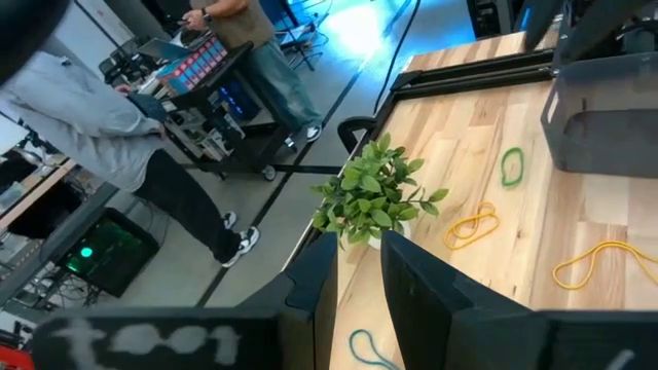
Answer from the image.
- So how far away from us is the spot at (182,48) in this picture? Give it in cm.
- About 200 cm
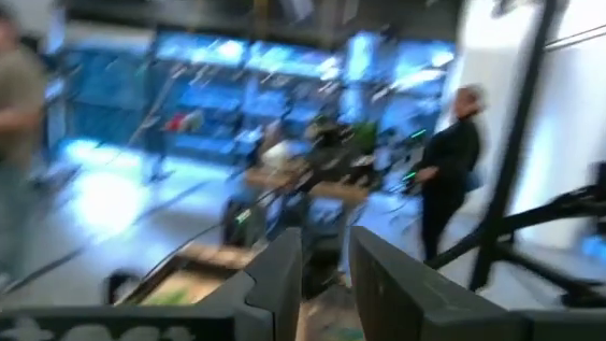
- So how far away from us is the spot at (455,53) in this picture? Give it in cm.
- About 380 cm
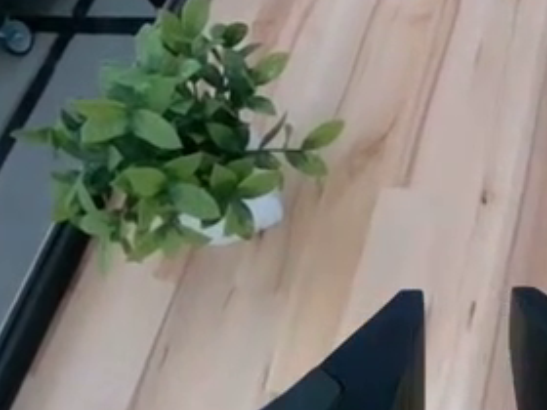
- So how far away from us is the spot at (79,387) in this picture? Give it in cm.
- About 47 cm
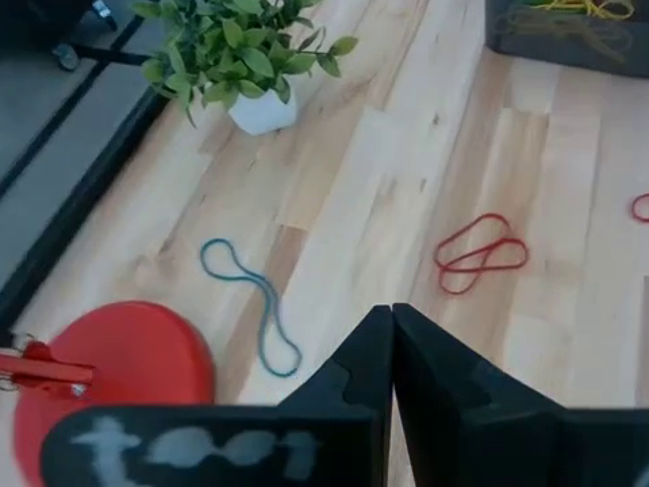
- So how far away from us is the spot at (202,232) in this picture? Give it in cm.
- About 41 cm
